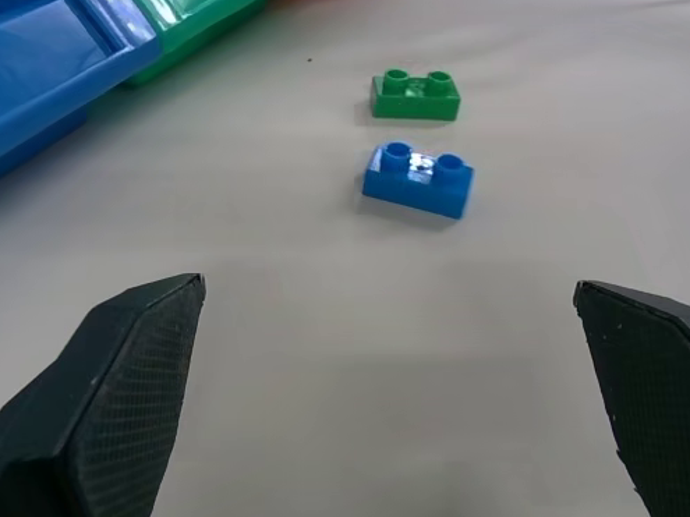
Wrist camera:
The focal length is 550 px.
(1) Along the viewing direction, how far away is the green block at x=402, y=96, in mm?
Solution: 205 mm
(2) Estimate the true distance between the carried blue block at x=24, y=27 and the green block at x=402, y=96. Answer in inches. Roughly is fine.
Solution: 5 in
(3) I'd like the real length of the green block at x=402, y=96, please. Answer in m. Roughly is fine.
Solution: 0.03 m
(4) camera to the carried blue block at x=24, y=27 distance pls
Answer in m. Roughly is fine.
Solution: 0.14 m
